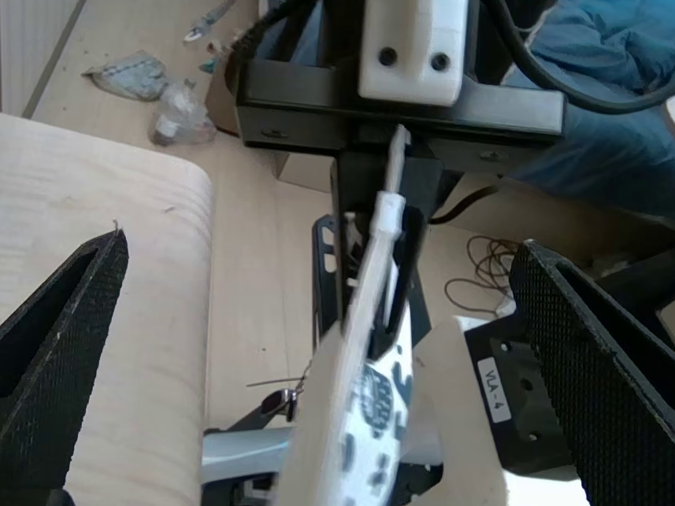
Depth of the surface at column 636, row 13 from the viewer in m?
Approx. 2.18 meters
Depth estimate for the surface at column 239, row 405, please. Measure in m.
Approx. 1.12 meters
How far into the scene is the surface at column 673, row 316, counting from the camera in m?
Approx. 0.30 meters
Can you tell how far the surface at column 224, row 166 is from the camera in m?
Approx. 1.62 meters
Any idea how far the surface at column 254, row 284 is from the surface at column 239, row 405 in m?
Approx. 0.36 meters
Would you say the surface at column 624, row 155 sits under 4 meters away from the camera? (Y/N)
Y
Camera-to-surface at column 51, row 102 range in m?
Approx. 1.47 meters
